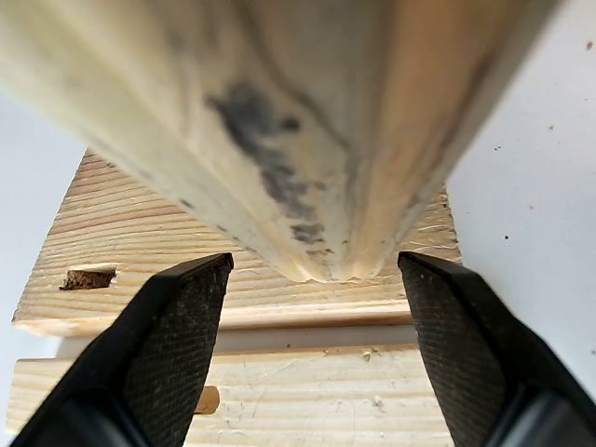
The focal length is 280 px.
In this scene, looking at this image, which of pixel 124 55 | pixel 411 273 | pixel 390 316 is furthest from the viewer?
pixel 390 316

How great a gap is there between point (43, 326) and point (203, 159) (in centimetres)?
17.7

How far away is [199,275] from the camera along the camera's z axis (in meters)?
0.078

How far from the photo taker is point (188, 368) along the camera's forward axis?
71 millimetres

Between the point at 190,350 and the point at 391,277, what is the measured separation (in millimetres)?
83

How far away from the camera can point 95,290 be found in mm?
156

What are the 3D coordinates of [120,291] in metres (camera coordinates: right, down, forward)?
(-0.099, 0.027, 0.151)

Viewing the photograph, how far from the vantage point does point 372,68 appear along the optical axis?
0.129 ft

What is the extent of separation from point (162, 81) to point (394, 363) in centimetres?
12.1

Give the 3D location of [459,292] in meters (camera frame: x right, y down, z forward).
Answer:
(0.036, 0.012, 0.066)

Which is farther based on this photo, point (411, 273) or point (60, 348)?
point (60, 348)

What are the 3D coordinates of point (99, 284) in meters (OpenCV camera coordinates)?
(-0.117, 0.025, 0.161)

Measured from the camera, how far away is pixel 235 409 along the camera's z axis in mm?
127

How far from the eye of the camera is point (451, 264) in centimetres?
7.8

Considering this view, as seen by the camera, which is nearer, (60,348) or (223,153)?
(223,153)

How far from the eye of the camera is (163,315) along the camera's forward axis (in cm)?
6.2

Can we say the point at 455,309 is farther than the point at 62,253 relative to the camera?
No

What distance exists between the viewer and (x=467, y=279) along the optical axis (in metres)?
0.069

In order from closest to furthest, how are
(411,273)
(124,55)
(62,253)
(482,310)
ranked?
(124,55) < (482,310) < (411,273) < (62,253)

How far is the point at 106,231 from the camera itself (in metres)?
0.172

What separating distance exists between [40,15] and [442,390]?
0.104 meters

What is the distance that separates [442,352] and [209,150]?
0.238ft

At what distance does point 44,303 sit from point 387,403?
0.192 m
